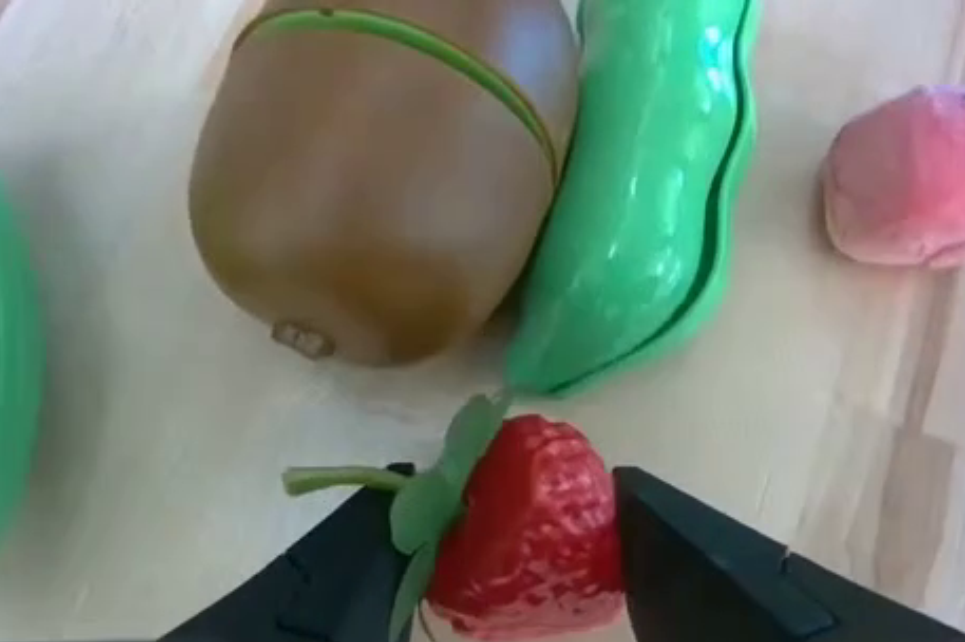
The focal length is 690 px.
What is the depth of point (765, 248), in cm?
12.5
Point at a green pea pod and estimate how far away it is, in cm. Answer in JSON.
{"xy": [626, 284], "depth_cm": 9.9}
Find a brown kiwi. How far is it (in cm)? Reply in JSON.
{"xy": [376, 167], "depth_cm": 8.2}
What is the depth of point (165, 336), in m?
0.121
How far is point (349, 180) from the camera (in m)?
0.082
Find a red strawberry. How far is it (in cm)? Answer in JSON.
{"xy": [526, 581], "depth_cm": 9.3}
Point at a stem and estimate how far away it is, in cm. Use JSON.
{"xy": [303, 478], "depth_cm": 11.0}
